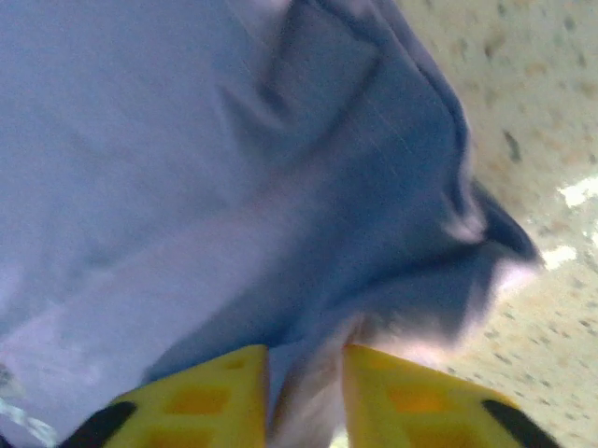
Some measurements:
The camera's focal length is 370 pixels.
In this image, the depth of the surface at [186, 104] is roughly 11 cm.
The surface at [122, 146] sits 13 cm from the camera.
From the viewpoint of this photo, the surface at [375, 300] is 11 cm away.
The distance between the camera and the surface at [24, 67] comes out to 13 cm.
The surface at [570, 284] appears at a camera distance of 10 cm.
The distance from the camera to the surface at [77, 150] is 14 cm.
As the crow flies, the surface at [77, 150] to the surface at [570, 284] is 17 cm.
